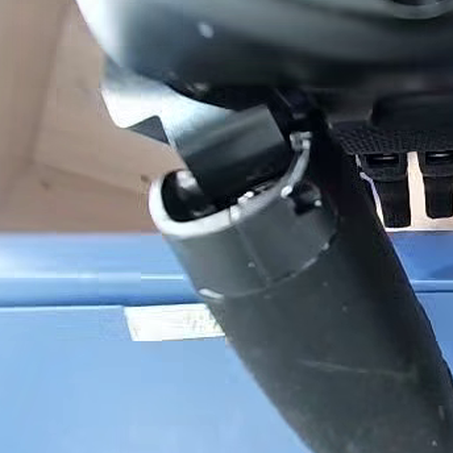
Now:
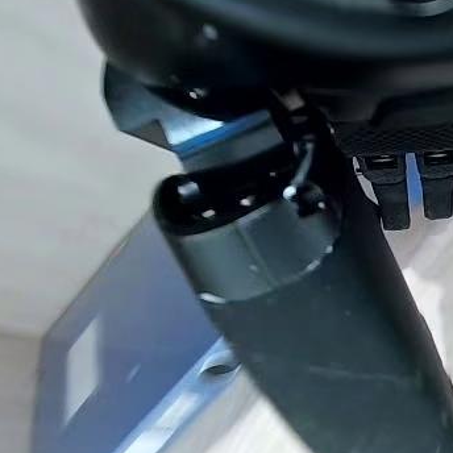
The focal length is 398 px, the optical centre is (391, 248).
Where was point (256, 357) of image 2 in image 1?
on the gripper
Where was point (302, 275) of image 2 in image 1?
on the gripper
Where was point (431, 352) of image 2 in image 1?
on the gripper
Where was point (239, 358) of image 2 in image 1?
on the gripper
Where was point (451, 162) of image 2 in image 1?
on the gripper
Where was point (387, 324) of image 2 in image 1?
on the gripper
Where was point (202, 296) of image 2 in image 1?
on the gripper
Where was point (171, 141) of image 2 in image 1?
on the gripper
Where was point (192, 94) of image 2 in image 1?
on the gripper
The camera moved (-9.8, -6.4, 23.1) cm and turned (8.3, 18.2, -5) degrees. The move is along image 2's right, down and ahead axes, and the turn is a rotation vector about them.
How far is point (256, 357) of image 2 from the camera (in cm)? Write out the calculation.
Same point in image 1: it moves with the camera, so can't triangulate
Depth ≈ 6.5 cm
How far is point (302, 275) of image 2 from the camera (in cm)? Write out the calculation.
Same point in image 1: it moves with the camera, so can't triangulate
Depth ≈ 5.8 cm
